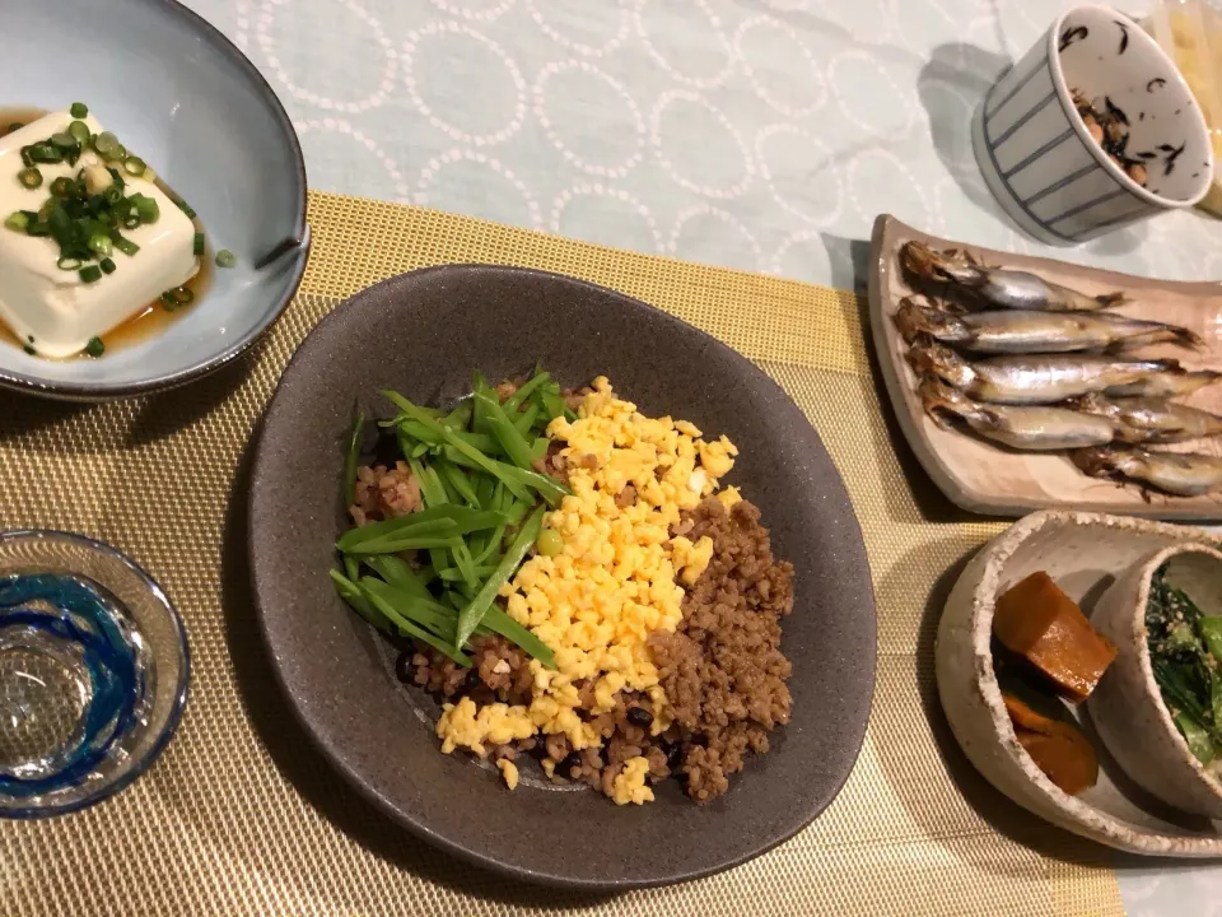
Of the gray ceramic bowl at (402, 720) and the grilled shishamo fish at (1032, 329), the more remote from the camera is the grilled shishamo fish.
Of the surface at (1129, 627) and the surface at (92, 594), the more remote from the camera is the surface at (1129, 627).
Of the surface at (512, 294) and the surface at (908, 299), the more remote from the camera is the surface at (908, 299).
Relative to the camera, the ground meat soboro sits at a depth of 37.7 cm.
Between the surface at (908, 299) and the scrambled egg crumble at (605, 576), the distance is 19.3 cm.
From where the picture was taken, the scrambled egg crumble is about 37.3 cm away.
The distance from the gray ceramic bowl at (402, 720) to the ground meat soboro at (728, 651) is 10.2 cm.
